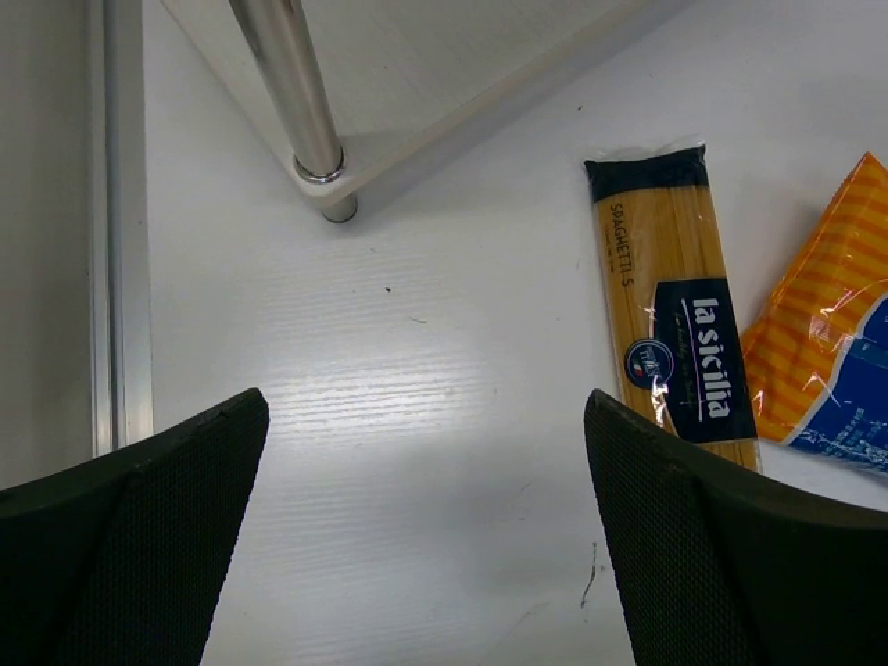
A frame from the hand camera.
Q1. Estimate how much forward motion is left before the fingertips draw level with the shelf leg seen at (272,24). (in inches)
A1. 5.0 inches

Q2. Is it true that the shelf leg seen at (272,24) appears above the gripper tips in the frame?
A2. yes

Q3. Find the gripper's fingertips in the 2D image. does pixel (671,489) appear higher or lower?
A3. lower

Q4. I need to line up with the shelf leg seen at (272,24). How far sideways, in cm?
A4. 5.6 centimetres to the left

